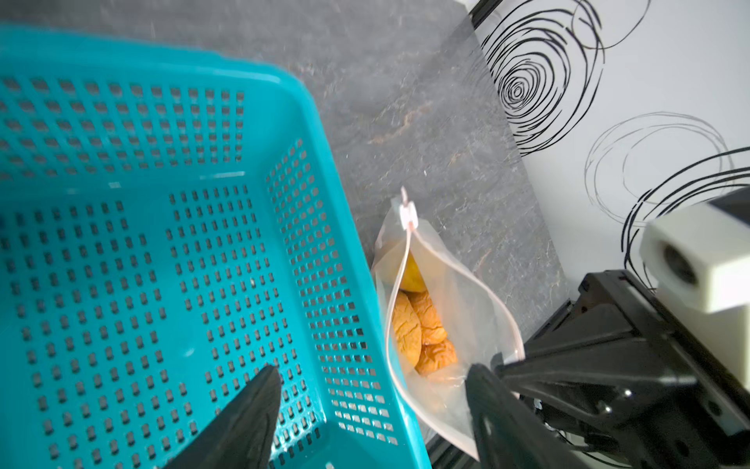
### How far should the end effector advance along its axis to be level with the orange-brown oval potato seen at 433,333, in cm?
15cm or so.

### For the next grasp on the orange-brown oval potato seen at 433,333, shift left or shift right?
Pretty sure it's right.

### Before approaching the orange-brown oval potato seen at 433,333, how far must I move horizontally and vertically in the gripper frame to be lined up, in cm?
Go 7cm right and 13cm down.

